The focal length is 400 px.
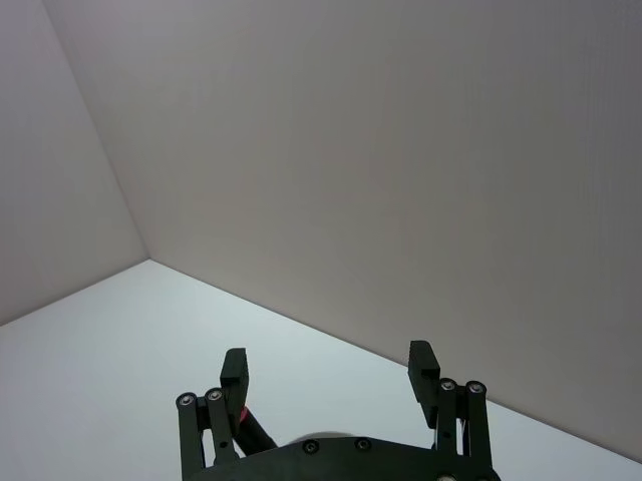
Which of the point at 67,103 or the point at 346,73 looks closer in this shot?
the point at 346,73

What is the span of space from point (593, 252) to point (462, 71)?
0.552ft

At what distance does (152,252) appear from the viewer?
0.832 meters

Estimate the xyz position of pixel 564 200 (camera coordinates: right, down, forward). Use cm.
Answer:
(17.9, -3.0, 29.0)

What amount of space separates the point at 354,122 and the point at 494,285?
19.9 centimetres

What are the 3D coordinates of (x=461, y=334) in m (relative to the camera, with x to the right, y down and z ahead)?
(0.147, 0.099, 0.414)

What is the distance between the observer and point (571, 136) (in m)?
0.267

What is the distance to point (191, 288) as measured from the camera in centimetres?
69.7

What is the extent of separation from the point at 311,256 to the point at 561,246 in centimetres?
28.1

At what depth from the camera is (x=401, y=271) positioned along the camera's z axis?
421 millimetres

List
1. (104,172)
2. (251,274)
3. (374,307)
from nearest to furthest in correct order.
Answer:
(374,307) < (251,274) < (104,172)

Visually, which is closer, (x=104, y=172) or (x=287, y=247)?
(x=287, y=247)

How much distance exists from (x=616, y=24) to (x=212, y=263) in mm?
599

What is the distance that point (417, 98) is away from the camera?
32.0cm

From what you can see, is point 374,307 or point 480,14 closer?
point 480,14

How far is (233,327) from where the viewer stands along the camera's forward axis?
60.0 centimetres

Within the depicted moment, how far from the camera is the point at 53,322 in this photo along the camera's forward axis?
2.216 ft

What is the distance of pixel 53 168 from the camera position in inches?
27.35

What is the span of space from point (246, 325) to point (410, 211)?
0.340 m

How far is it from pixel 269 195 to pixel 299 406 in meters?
0.255

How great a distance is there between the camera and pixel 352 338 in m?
0.536

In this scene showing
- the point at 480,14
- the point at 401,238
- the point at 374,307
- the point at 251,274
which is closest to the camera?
the point at 480,14

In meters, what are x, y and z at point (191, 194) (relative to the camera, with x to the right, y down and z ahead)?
(-0.204, -0.071, 0.611)
